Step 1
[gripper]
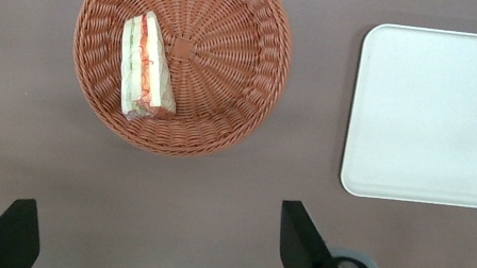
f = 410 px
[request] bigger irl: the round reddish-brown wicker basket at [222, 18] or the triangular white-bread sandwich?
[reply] The round reddish-brown wicker basket
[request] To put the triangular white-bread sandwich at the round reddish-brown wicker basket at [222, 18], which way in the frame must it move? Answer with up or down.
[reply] Up
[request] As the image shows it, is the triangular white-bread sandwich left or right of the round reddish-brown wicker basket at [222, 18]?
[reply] Left
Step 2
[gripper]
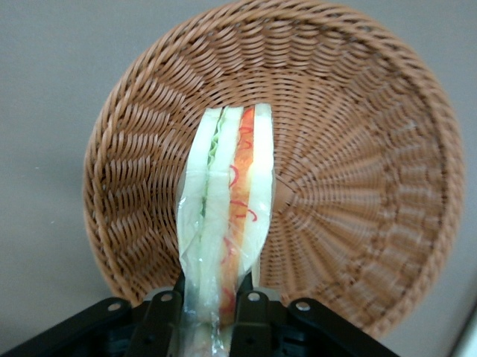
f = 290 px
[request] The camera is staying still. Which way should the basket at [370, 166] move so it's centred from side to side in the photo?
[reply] Left
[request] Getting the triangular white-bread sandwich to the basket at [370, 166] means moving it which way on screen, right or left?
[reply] Right
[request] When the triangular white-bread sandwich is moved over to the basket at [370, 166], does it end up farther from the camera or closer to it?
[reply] Farther
